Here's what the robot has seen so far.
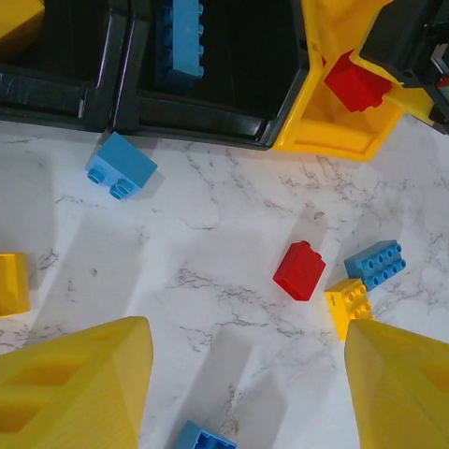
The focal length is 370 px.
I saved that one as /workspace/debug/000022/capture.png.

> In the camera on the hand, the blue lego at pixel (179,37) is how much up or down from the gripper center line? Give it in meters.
Jog 0.061 m up.
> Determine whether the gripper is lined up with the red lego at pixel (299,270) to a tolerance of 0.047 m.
no
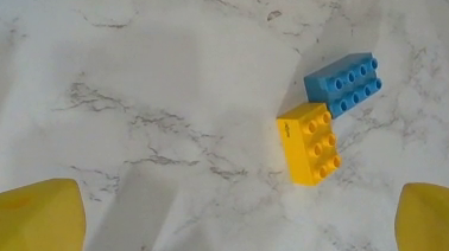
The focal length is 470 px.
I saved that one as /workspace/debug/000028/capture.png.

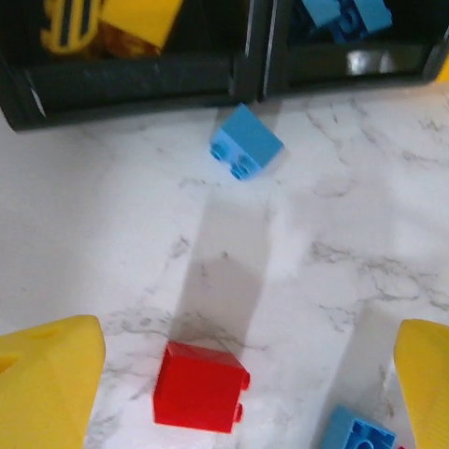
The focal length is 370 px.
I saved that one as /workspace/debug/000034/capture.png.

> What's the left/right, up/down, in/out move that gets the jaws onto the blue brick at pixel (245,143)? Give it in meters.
Should be 0.003 m to the left, 0.015 m up and 0.117 m forward.
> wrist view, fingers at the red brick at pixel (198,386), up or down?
Direction: down.
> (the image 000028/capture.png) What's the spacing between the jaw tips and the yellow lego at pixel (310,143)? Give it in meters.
The gap is 0.217 m.
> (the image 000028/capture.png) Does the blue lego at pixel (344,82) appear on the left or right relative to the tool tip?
right
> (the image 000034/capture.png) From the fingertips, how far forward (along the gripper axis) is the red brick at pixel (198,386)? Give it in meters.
Roughly 0.044 m ahead of the tips.
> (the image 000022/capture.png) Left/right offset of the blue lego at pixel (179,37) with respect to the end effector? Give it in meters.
Roughly 0.048 m to the left.
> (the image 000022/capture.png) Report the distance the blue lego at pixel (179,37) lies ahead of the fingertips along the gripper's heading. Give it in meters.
That'd be 0.201 m.
